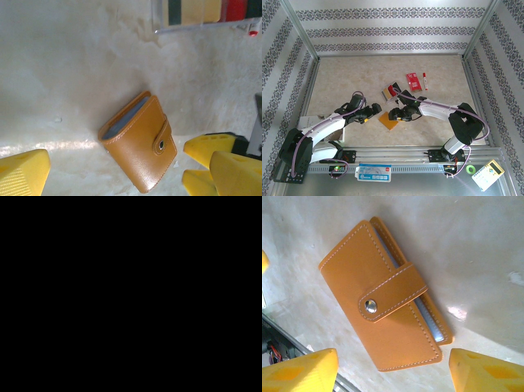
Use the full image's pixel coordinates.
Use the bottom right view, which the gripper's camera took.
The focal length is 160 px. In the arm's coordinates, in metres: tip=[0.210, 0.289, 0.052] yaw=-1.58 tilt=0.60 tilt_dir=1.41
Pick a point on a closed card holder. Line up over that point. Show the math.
Closed card holder: at (380, 294)
Where the gripper would land: (410, 338)
Gap right in the picture ~ -0.020 m
Gap up in the picture ~ 0.030 m
Picture right, in the arm's axes = (cos(yaw), sin(yaw)) = (cos(-1.58), sin(-1.58)) = (-0.009, -1.000)
Picture up, in the arm's axes = (-sin(yaw), cos(yaw)) = (1.000, -0.009)
Move = gap right * picture right + gap up * picture up = -0.020 * (-0.009, -1.000) + 0.030 * (1.000, -0.009) = (0.030, 0.020) m
Goal = tip + move = (0.210, 0.289) + (0.030, 0.020) = (0.240, 0.309) m
Distance to move = sqrt(0.030**2 + 0.020**2) = 0.036 m
Lined up already (within 0.02 m)? 0.036 >= 0.02, so no
